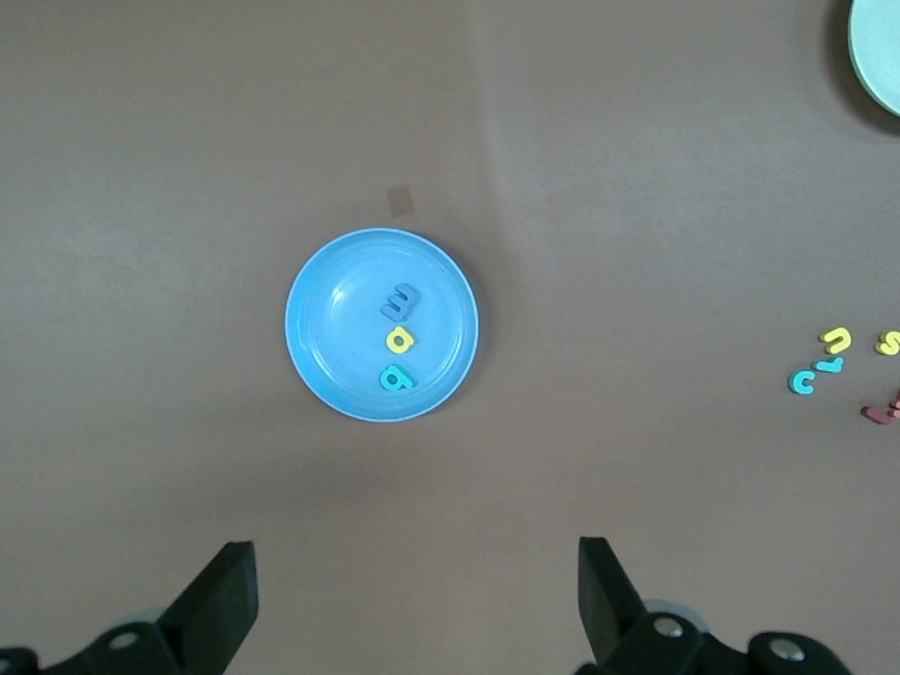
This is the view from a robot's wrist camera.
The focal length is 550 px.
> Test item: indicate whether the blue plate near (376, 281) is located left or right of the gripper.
left
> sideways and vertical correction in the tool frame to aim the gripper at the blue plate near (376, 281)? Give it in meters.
0.072 meters to the left; 0.091 meters up
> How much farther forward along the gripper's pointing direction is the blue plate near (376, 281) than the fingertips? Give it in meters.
0.416 meters
